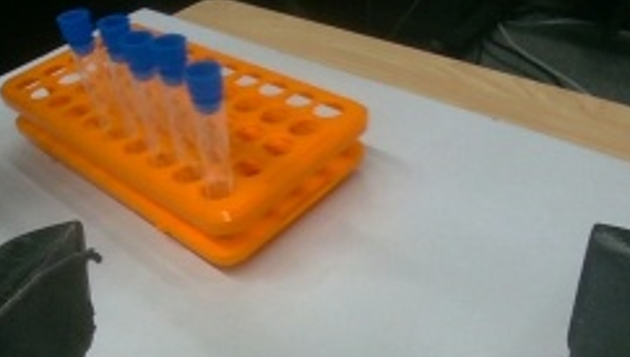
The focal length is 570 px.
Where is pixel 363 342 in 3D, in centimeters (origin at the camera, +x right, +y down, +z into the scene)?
(2.2, 7.8, 26.5)

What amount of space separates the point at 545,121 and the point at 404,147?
0.123 meters

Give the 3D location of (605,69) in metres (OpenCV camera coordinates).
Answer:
(0.815, -0.305, 1.684)

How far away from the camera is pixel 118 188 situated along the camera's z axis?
33.5 centimetres

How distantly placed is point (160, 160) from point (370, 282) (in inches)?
5.28

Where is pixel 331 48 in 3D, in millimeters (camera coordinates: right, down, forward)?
(15, -122, 549)

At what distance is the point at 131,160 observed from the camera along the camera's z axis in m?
0.310

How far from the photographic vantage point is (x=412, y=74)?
49.9cm

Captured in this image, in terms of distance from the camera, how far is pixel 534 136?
1.261ft

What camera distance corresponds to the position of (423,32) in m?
1.643

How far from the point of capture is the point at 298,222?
0.331m

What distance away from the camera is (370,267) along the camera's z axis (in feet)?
0.991

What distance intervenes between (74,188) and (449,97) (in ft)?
0.965

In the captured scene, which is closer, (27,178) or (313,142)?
(313,142)

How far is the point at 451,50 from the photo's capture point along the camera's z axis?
5.685 ft

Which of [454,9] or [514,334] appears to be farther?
[454,9]

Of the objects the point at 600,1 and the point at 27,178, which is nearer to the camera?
the point at 27,178

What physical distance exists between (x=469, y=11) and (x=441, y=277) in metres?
1.612

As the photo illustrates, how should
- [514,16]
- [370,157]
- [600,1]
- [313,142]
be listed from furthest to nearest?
1. [514,16]
2. [600,1]
3. [370,157]
4. [313,142]

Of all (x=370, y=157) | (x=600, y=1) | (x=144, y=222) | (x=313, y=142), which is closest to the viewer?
(x=313, y=142)

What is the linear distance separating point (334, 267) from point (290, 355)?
6.0 cm

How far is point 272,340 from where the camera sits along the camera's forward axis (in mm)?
268
